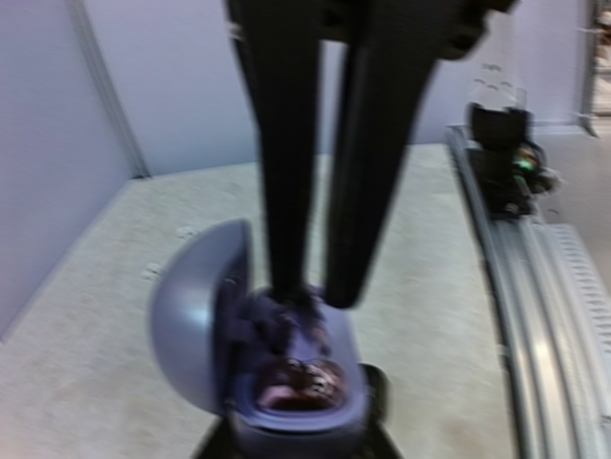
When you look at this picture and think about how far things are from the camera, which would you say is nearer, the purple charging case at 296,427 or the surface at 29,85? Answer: The nearer one is the purple charging case at 296,427.
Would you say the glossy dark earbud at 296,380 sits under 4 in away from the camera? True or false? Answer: true
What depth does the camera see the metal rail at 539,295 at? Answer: Estimated at 14.8 in.
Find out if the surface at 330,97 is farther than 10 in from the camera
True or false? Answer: true
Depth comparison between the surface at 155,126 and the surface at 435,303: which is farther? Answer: the surface at 155,126
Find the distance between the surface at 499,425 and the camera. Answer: I'd estimate 10.9 in.
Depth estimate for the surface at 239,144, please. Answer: Around 33.0 in.
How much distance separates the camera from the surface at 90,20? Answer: The surface at 90,20 sits about 27.5 in away.
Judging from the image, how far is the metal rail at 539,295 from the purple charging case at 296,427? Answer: My estimate is 16.1 in.
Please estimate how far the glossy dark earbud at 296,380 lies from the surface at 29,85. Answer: Around 31.1 in.
